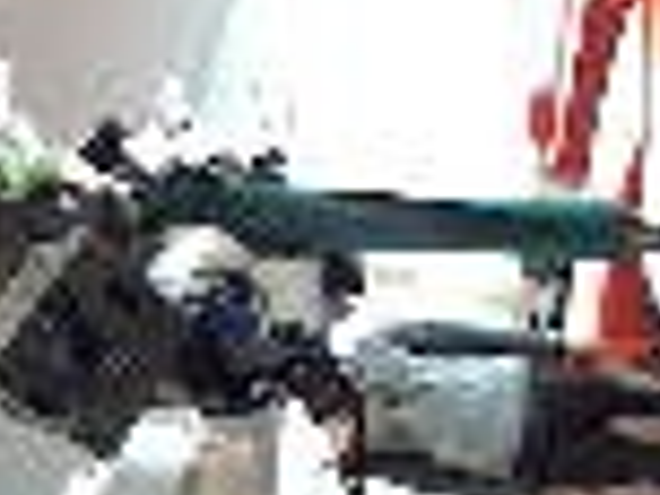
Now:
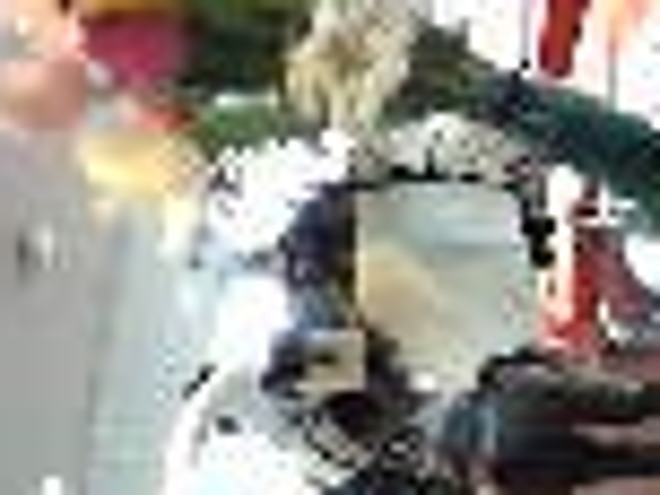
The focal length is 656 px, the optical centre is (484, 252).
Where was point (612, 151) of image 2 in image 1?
moved
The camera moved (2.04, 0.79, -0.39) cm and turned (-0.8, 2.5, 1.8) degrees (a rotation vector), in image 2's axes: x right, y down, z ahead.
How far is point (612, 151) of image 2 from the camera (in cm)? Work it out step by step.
Same point in image 1: it moved, so can't triangulate
Depth ≈ 27.3 cm
